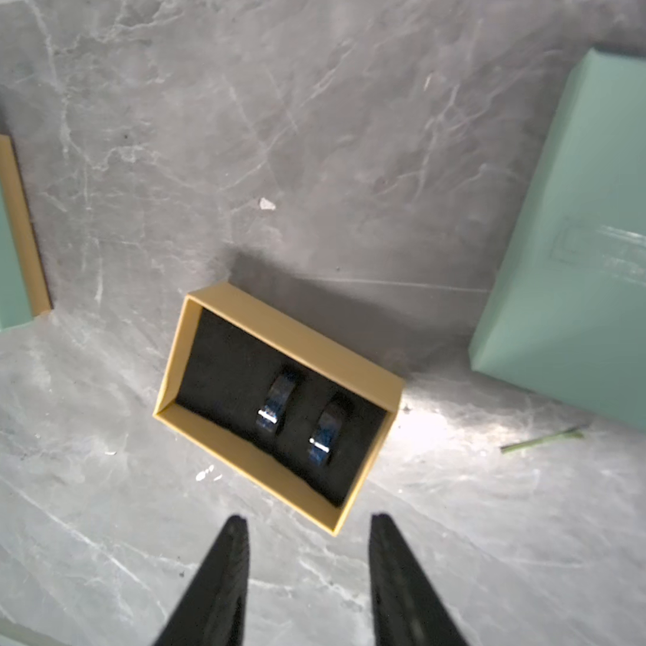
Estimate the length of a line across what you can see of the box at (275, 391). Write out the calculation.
True size ~ 5.5 cm
Edges: (233, 468), (311, 327)
Size in pixels = sqrt((311 - 233)**2 + (468 - 327)**2) = 161 px
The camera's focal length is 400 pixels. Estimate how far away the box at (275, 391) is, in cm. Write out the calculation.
Depth = focal length * true size / size in pixels = 400 * 5.5 / 161 = 13.7 cm
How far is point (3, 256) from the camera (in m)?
0.167
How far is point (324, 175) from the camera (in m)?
0.134
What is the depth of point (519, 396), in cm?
12.7
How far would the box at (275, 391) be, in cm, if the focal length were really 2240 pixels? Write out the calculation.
Depth = focal length * true size / size in pixels = 2240 * 5.5 / 161 = 76.5 cm
